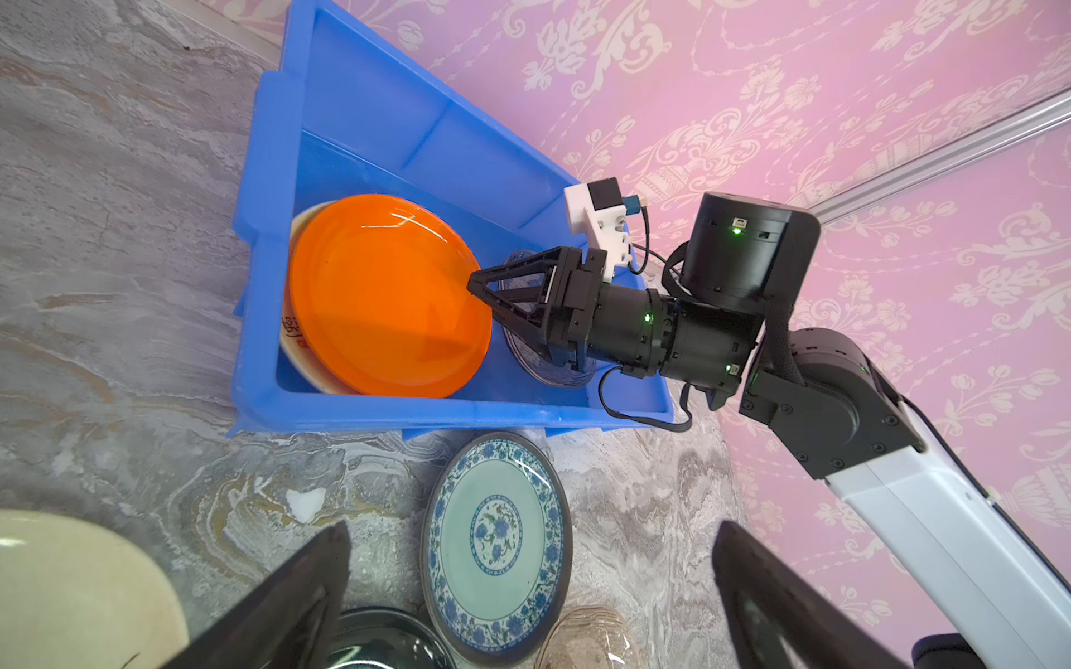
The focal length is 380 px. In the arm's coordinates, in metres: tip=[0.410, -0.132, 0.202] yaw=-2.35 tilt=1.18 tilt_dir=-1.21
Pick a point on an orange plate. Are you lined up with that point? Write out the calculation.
Orange plate: pixel (376, 295)
Going straight down, the gripper lands at: (294, 553)
Gap right in the image ≈ 0.004 m
Gap up in the image ≈ 0.156 m
Image right, in the arm's axes = (cos(yaw), sin(yaw)) = (cos(-2.35), sin(-2.35)) = (-0.703, -0.711)
Image up, in the arm's axes = (-sin(yaw), cos(yaw)) = (0.711, -0.703)
Move = gap right × image right + gap up × image up = 0.004 × (-0.703, -0.711) + 0.156 × (0.711, -0.703) = (0.108, -0.113) m
New position = tip + move = (0.410, -0.132) + (0.108, -0.113) = (0.518, -0.245) m
Length of the move = √(0.108² + (-0.113)²) = 0.156 m
Lined up (within 0.02 m)? 0.156 ≥ 0.02, so no
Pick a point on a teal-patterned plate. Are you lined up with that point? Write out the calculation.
Teal-patterned plate: pixel (492, 551)
Going straight down, the gripper lands at: (294, 553)
Gap right in the image ≈ 0.141 m
Gap up in the image ≈ 0.003 m
Image right, in the arm's axes = (cos(yaw), sin(yaw)) = (cos(-2.35), sin(-2.35)) = (-0.703, -0.711)
Image up, in the arm's axes = (-sin(yaw), cos(yaw)) = (0.711, -0.703)
Move = gap right × image right + gap up × image up = 0.141 × (-0.703, -0.711) + 0.003 × (0.711, -0.703) = (-0.097, -0.102) m
New position = tip + move = (0.410, -0.132) + (-0.097, -0.102) = (0.313, -0.234) m
Length of the move = √((-0.097)² + (-0.102)²) = 0.141 m
Lined up (within 0.02 m)? 0.141 ≥ 0.02, so no
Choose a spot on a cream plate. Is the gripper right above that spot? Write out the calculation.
Cream plate: pixel (292, 325)
Going straight down, the gripper lands at: (294, 553)
Gap right in the image ≈ -0.040 m
Gap up in the image ≈ 0.112 m
Image right, in the arm's axes = (cos(yaw), sin(yaw)) = (cos(-2.35), sin(-2.35)) = (-0.703, -0.711)
Image up, in the arm's axes = (-sin(yaw), cos(yaw)) = (0.711, -0.703)
Move = gap right × image right + gap up × image up = -0.040 × (-0.703, -0.711) + 0.112 × (0.711, -0.703) = (0.108, -0.050) m
New position = tip + move = (0.410, -0.132) + (0.108, -0.050) = (0.518, -0.182) m
Length of the move = √(0.108² + (-0.050)²) = 0.119 m
Lined up (within 0.02 m)? 0.119 ≥ 0.02, so no
